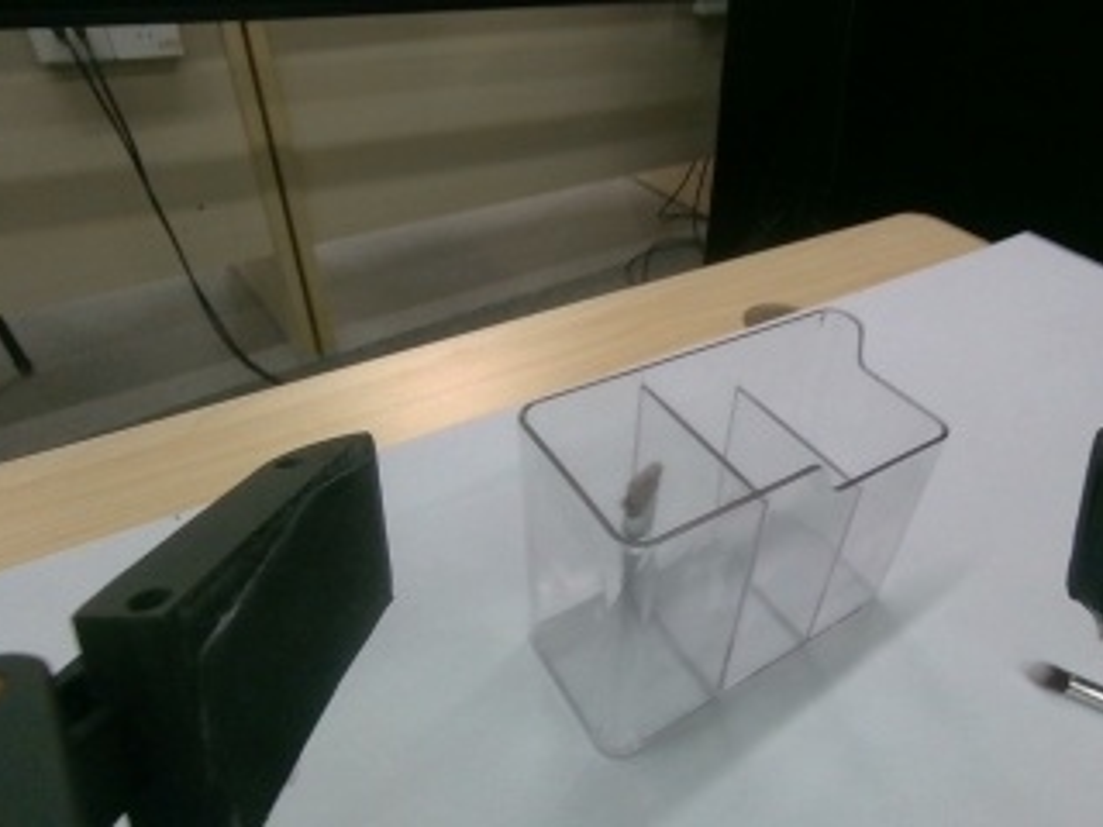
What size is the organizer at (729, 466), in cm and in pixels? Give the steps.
Actual size ≈ 14.2 cm
Opposite edges: (533, 608), (888, 383)
Size in the image = √((888 − 533)² + (608 − 383)²) = 420 px
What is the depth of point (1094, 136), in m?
1.030
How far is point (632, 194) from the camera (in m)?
2.276
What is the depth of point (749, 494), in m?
0.200
